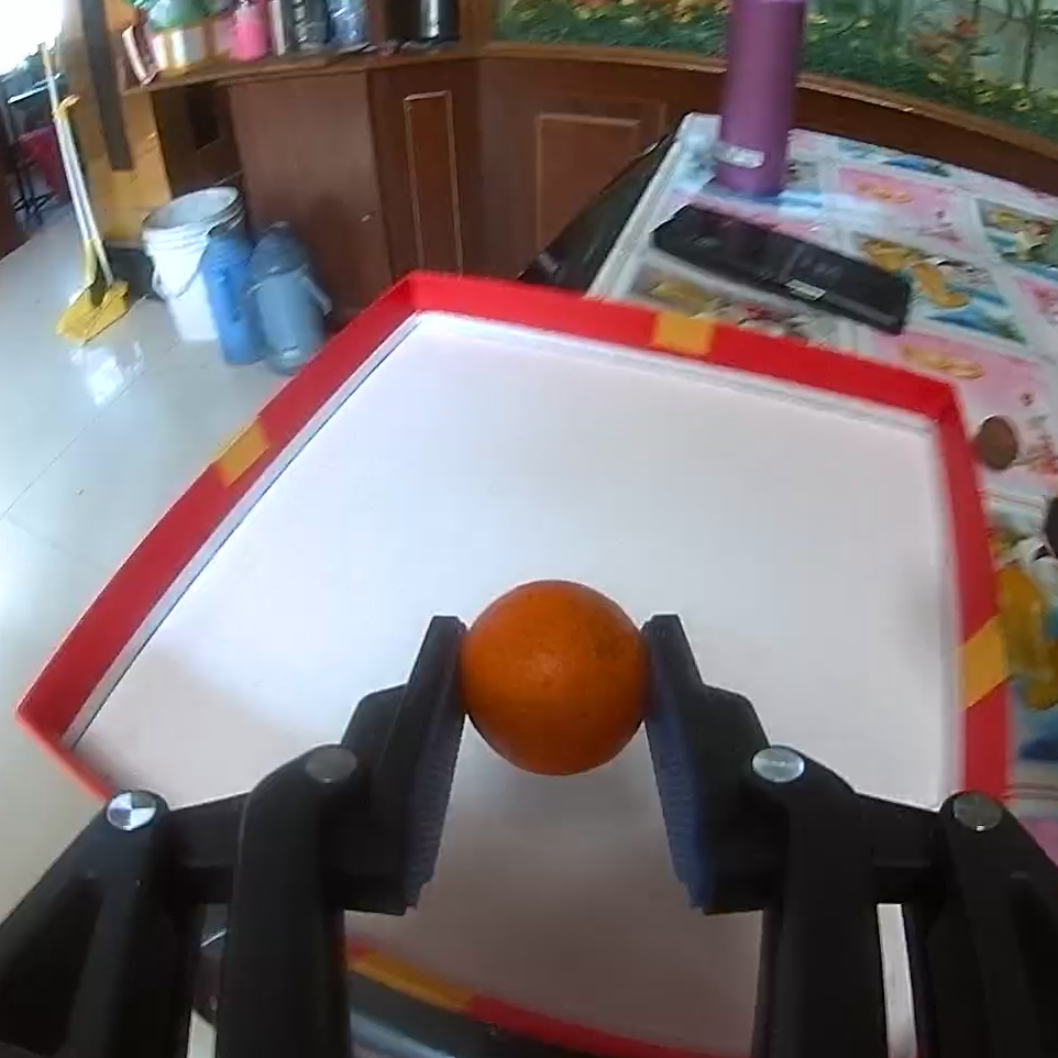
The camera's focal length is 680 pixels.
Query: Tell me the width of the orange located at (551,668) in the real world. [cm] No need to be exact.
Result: Maybe 3 cm.
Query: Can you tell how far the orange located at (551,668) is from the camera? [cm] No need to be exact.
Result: 10 cm or so.
